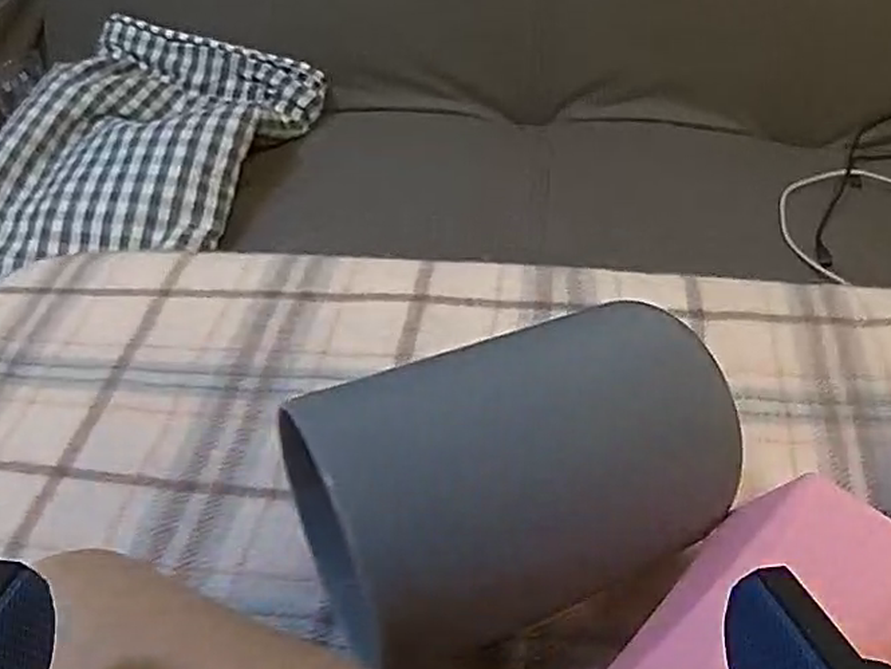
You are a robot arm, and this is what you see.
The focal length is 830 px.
To place the grey cup at the checked cloth near (97, 172), which direction across the image would it travel, left or right?
Options: right | left
left
The grey cup remains still. In the picture, must the checked cloth near (97, 172) travel down or up to get to it?
Options: down | up
down
depth check: moving the checked cloth near (97, 172) to the grey cup, does it go closer to the camera or farther from it?
Options: farther | closer
closer
Is the grey cup under 9 cm wide?
Options: No | Yes
Yes
